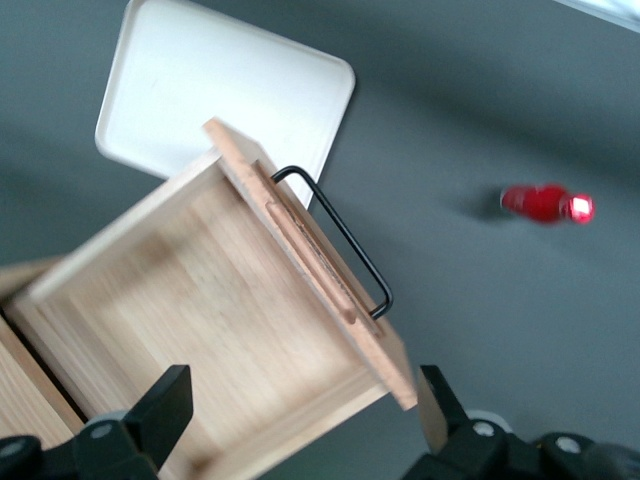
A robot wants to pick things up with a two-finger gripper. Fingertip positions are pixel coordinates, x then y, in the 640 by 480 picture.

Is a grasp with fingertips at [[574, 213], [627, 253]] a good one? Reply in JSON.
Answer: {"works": false, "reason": "finger_hits_object"}

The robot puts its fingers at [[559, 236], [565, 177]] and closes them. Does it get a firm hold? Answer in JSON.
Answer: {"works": true}

